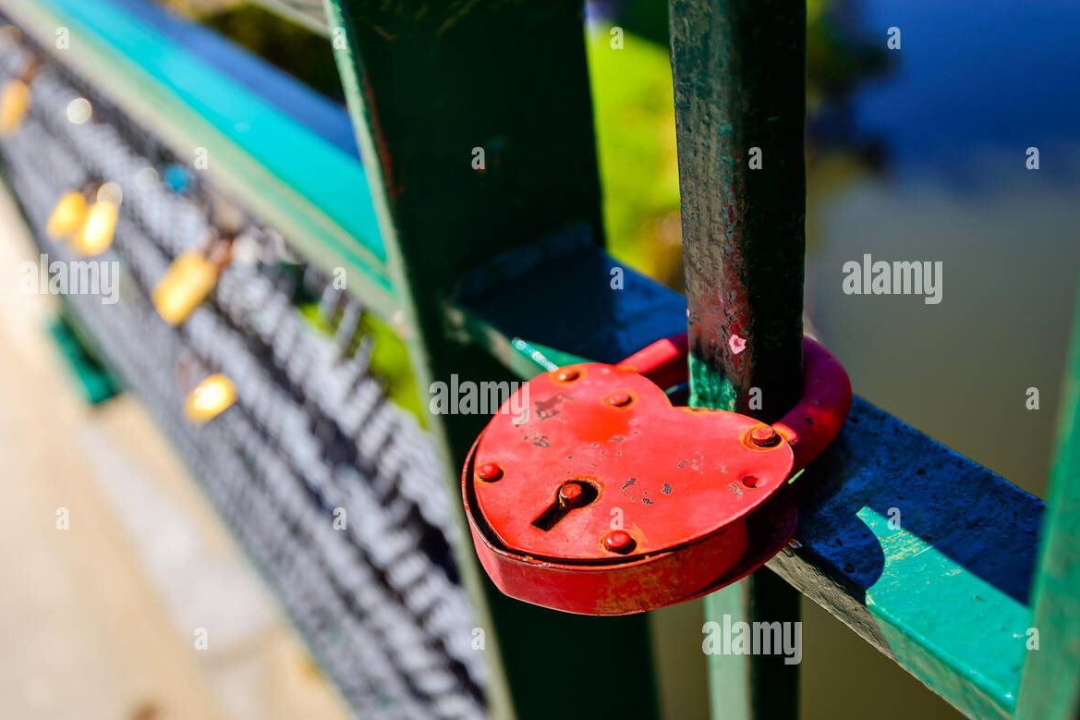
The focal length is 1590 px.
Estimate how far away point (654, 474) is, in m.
0.330
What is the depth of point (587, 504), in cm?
33.1
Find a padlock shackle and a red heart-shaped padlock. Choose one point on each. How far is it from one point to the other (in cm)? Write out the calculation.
Padlock shackle: at (793, 424), depth: about 33.8 cm
Red heart-shaped padlock: at (636, 483), depth: about 33.0 cm
Gap in the image plane: about 3.6 cm
Depth gap = 33.8 - 33.0 = 0.8 cm
Straight-line distance = sqrt(gap in the image plane^2 + depth gap^2) = sqrt(3.6^2 + 0.8^2) = 3.7 cm
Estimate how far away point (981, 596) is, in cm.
32.1
